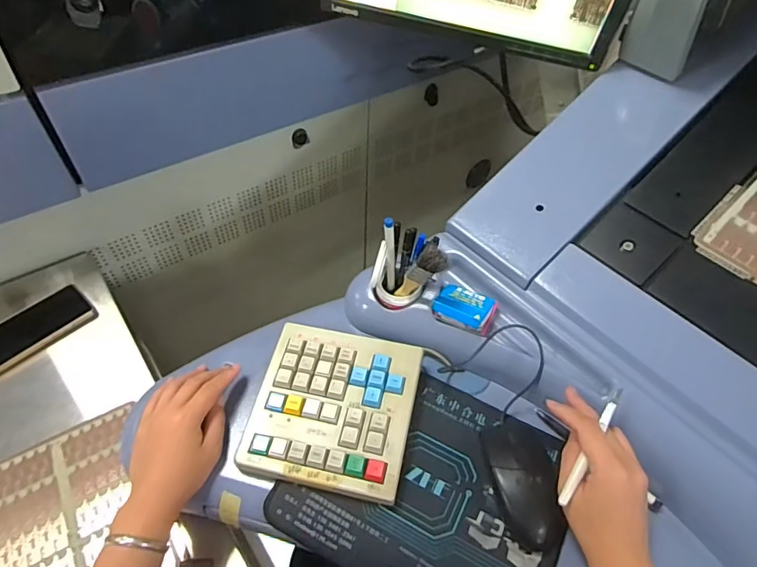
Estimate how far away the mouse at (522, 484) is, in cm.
45.8
